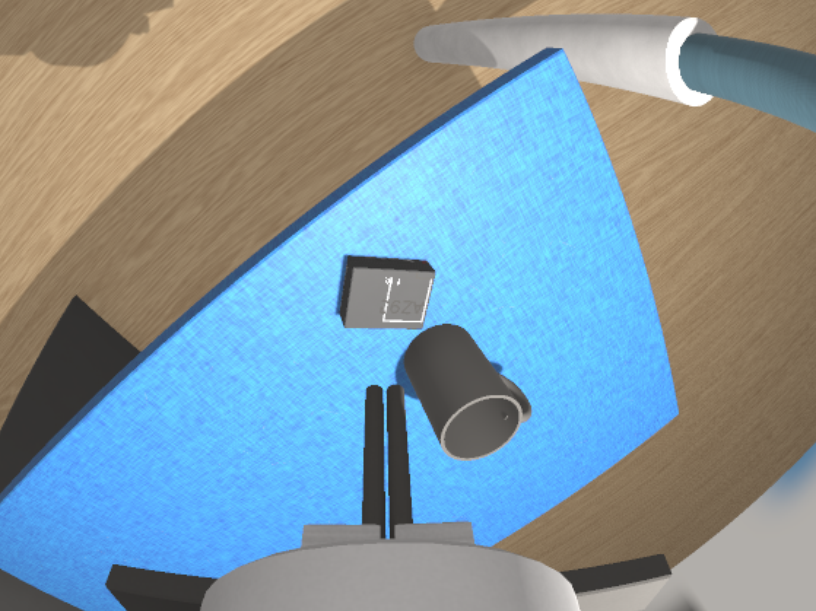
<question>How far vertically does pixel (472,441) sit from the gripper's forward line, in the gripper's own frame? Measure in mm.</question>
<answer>I'd say 217 millimeters down.</answer>
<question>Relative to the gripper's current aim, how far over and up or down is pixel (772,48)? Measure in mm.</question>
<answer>Approximately 302 millimeters to the right and 142 millimeters up.</answer>
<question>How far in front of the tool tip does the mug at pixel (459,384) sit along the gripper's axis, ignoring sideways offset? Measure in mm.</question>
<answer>198 millimeters in the pointing direction.</answer>
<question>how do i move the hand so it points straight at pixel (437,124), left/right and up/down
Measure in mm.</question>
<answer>It needs 45 millimeters to the right and 36 millimeters up.</answer>
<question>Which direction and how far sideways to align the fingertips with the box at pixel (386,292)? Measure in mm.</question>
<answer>My estimate is 3 millimeters to the right.</answer>
